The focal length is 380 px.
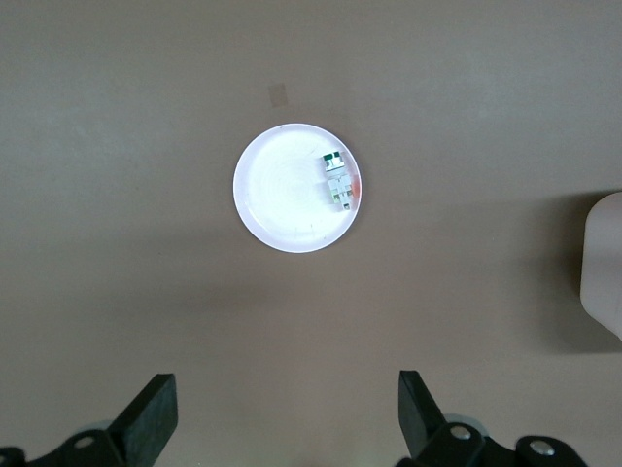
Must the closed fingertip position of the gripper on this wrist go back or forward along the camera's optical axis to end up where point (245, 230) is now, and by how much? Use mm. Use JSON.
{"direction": "forward", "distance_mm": 408}

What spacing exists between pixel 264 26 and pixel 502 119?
1.165 feet

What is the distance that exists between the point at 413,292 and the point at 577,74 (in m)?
0.378

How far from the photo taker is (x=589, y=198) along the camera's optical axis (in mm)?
544

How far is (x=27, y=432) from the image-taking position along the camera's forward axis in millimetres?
660

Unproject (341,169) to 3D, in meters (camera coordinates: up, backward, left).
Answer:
(0.094, -0.523, -0.038)

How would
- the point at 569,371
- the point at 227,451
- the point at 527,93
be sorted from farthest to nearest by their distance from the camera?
the point at 227,451 → the point at 569,371 → the point at 527,93

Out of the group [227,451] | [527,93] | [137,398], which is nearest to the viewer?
[137,398]

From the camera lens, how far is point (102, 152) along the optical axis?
1.820 ft

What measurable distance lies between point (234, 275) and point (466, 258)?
35.5 centimetres

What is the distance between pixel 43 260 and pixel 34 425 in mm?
307

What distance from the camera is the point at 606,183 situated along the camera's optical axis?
1.767ft

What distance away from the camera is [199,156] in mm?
551

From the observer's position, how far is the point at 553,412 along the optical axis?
61.7cm

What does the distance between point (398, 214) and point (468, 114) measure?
0.170 metres

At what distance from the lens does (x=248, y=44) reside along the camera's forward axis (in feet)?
1.698

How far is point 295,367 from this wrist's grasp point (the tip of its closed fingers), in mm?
477

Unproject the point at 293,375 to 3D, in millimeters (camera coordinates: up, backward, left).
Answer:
(-226, -620, 33)

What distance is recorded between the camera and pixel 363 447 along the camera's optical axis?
2.112 feet

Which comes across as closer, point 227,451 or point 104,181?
point 104,181

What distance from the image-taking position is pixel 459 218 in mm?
557

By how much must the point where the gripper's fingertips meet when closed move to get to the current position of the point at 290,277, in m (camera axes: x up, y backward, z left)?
(0.000, -0.421, 0.027)

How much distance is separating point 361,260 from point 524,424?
39.7 centimetres

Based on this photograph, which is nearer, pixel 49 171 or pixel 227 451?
pixel 49 171

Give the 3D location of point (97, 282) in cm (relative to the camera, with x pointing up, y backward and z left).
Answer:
(-7.2, -59.8, 34.6)

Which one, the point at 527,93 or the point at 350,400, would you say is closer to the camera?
the point at 527,93

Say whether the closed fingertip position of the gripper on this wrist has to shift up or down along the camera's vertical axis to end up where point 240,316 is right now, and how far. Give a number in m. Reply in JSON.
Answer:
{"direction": "down", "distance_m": 0.064}
